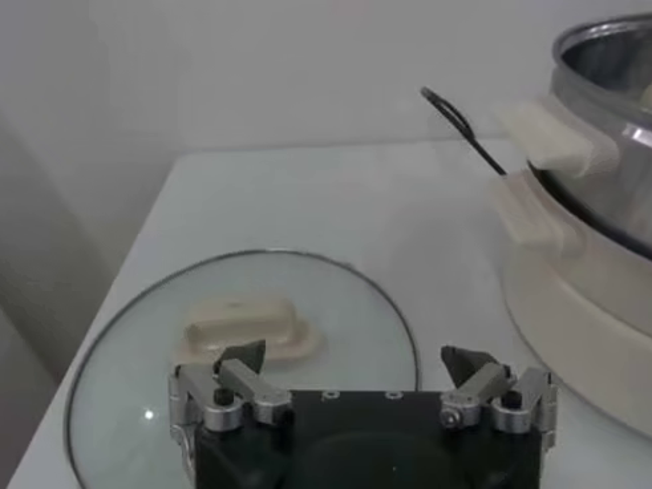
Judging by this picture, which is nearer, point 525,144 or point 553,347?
point 525,144

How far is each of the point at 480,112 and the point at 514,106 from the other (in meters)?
0.391

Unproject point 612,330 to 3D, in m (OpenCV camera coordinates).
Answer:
(0.191, 0.057, 0.286)

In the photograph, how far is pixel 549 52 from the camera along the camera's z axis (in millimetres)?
600

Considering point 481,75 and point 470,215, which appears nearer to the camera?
point 470,215

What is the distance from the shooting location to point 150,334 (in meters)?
0.390

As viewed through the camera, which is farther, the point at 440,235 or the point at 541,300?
the point at 440,235

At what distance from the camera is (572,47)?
320 mm

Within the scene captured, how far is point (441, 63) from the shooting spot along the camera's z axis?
0.605m

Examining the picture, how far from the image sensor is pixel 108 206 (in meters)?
0.713

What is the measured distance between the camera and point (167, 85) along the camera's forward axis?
60.5 centimetres

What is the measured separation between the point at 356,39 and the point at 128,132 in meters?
0.353

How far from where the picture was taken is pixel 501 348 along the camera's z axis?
376 mm

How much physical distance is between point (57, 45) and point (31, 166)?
7.76 inches

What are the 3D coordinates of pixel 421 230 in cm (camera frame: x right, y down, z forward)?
(11.2, -1.6, 50.9)

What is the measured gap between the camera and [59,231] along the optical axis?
0.739 meters

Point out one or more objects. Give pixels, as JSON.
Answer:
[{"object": "glass lid", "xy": [343, 312]}]

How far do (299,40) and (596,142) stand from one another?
44.1 cm
